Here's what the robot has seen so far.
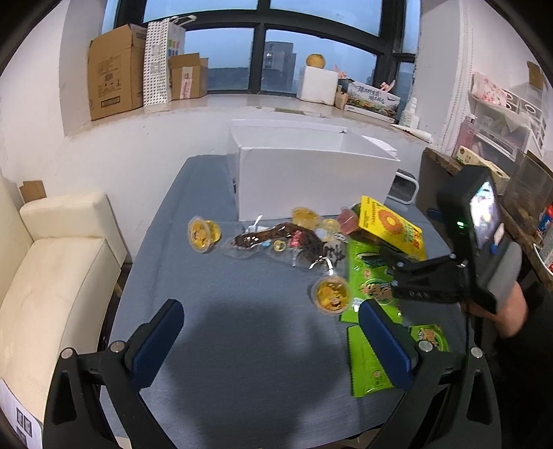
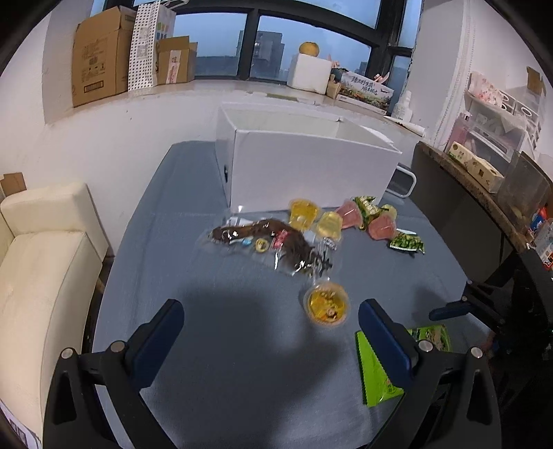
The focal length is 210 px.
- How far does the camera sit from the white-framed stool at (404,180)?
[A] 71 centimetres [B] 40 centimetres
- [B]
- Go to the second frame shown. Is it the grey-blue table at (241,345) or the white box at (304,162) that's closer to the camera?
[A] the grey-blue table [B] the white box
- [A]
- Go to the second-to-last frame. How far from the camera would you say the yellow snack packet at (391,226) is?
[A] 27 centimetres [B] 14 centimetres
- [A]
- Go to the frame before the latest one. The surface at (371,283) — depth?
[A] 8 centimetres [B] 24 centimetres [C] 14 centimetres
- [B]
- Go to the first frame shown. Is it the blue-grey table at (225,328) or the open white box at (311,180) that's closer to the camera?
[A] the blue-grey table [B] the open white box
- [A]
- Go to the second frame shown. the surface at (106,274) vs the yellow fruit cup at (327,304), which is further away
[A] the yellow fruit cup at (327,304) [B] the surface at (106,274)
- [B]
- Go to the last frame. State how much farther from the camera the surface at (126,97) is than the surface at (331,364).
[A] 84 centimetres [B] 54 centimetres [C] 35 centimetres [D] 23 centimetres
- [D]
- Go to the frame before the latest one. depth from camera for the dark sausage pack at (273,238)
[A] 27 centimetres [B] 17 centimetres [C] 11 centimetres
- [A]
